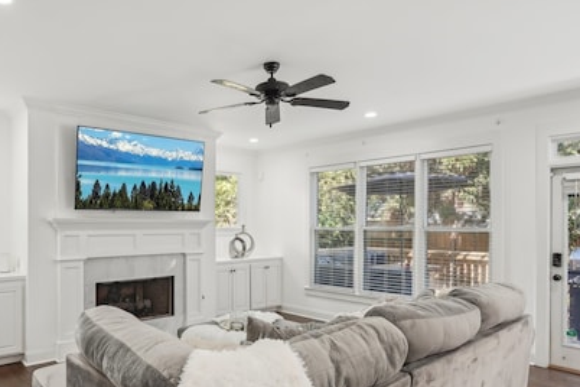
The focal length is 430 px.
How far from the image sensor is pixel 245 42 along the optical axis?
299 centimetres

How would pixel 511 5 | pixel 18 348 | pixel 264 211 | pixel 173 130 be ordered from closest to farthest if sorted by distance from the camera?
pixel 511 5 → pixel 18 348 → pixel 173 130 → pixel 264 211

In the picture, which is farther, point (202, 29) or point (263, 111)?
point (263, 111)

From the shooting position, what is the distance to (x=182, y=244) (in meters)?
5.14

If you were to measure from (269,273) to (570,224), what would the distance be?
3665 mm

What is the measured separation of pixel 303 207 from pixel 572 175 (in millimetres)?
3166

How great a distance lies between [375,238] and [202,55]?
3.54 metres

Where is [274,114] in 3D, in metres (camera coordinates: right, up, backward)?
(-0.14, 0.61, -3.48)

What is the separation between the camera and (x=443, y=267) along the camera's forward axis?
5237mm

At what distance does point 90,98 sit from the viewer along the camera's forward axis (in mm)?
4054

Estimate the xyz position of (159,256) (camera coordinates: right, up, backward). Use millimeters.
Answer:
(-1545, -740, -4902)

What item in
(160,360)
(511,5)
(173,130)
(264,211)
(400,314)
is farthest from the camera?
(264,211)

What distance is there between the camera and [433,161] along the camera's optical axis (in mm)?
5382

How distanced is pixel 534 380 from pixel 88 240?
439cm

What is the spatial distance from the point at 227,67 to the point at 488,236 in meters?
3.28

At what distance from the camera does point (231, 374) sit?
1.25 m

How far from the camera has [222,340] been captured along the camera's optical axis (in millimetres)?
2606

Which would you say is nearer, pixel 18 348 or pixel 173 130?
pixel 18 348

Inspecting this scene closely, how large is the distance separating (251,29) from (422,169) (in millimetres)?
3245

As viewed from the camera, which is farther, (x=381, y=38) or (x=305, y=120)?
(x=305, y=120)

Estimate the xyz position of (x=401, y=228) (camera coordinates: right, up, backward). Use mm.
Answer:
(1321, -451, -5569)

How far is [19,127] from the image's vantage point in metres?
4.14

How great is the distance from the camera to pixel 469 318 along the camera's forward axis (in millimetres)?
2374
